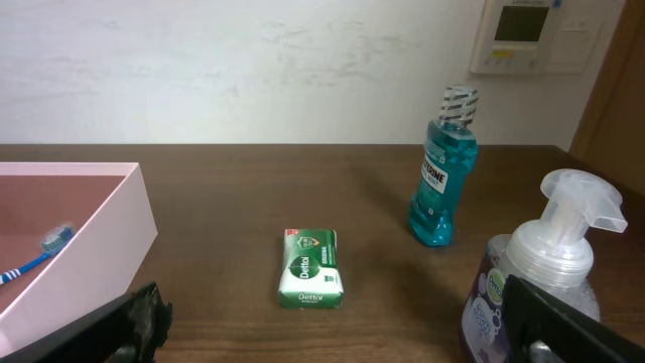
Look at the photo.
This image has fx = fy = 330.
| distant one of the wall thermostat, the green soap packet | the wall thermostat |
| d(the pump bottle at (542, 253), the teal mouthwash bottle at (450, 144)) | 15.6 cm |
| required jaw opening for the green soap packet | 4.9 cm |
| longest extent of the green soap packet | 7.9 cm |
